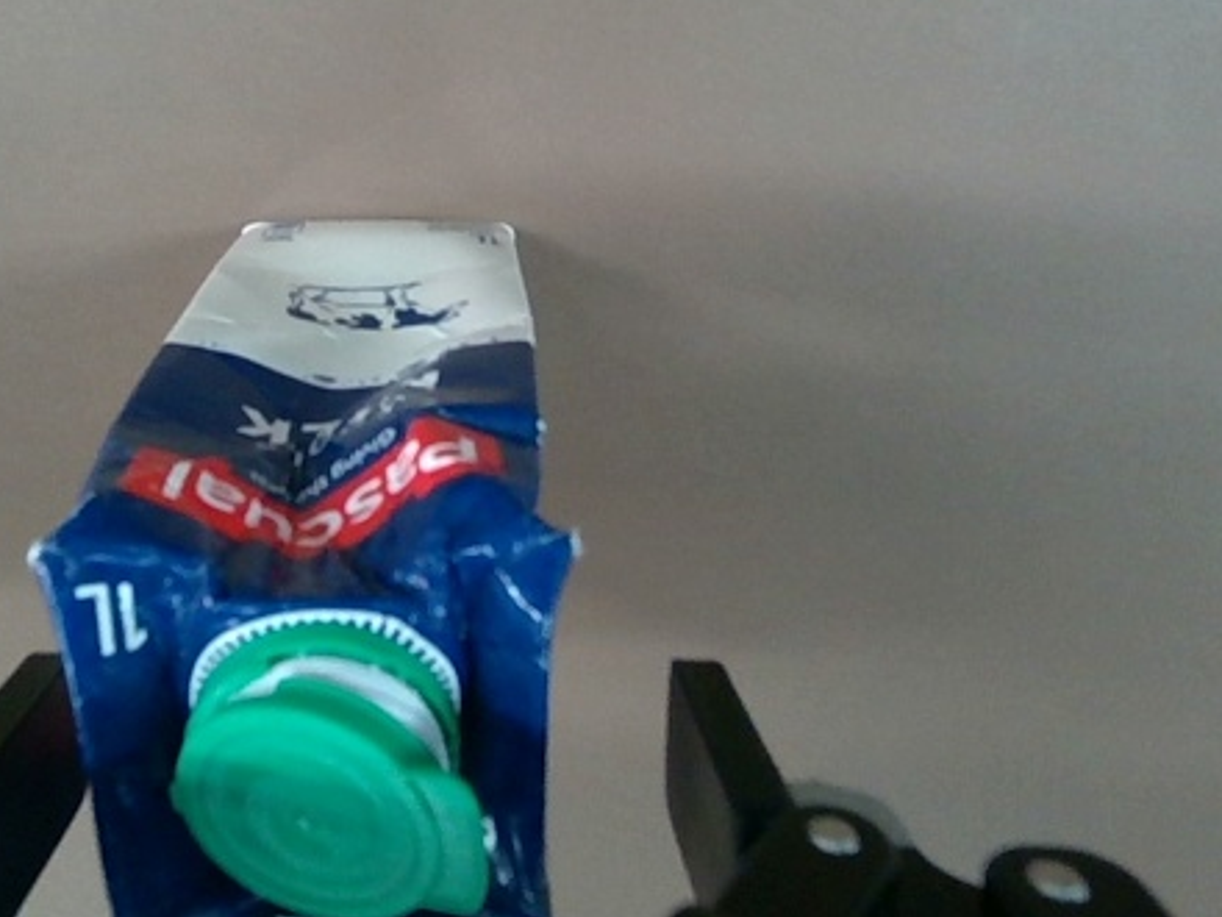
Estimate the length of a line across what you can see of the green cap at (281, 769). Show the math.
Actual span: about 3.1 cm
Edge pixels: (176, 769), (454, 769)
Span in the image = 454 - 176 = 278 px
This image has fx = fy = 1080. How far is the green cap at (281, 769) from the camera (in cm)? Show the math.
Depth = focal length * actual span / span in the image = 1080 * 3.1 / 278 = 12.0 cm
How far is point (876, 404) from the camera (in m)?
0.306
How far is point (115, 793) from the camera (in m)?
0.127
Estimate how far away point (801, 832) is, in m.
0.107
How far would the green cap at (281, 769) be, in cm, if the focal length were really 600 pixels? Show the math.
Depth = focal length * actual span / span in the image = 600 * 3.1 / 278 = 6.7 cm
